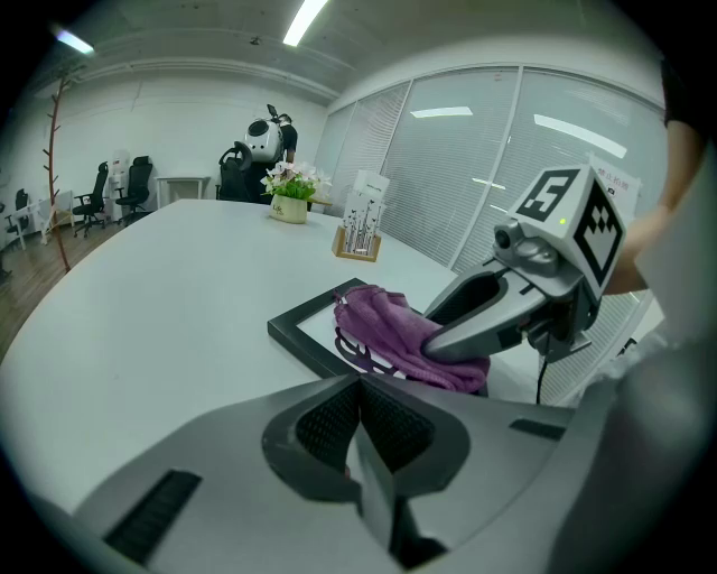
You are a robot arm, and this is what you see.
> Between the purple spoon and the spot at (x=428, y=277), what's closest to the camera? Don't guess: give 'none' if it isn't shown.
none
